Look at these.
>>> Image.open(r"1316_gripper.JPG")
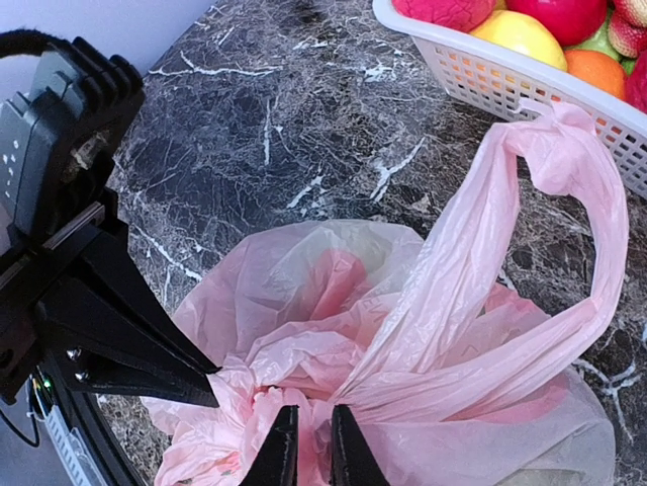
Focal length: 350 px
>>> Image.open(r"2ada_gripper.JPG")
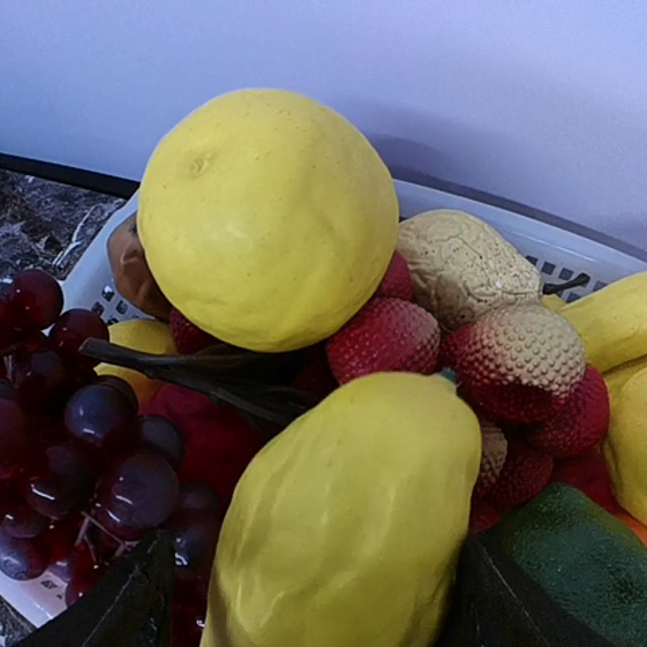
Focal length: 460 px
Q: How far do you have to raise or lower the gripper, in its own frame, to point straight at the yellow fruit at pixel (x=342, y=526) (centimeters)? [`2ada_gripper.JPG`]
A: On the wrist cam picture, the yellow fruit at pixel (x=342, y=526) is away from where the fingers aim, vertically, by 1.8 centimetres up.
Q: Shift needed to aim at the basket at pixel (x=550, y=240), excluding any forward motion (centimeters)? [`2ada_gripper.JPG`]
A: The planar move that aligns the end effector with the basket at pixel (x=550, y=240) is 11.9 centimetres right and 3.4 centimetres up.
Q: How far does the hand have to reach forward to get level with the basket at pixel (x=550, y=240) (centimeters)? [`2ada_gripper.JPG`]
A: Projected onto the approach axis, the distance from the fingertips to the basket at pixel (x=550, y=240) comes to 15.0 centimetres.
